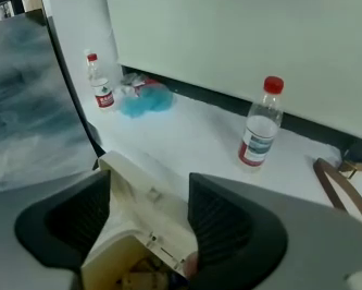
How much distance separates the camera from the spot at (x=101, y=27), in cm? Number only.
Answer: 47.6
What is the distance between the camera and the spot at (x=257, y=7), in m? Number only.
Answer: 0.241
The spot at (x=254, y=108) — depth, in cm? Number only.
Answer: 29.3
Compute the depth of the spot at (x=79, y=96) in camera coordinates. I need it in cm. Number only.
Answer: 56.9
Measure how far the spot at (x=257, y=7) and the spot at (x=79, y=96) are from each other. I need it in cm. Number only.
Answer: 66.9
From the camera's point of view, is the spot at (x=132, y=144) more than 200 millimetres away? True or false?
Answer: true
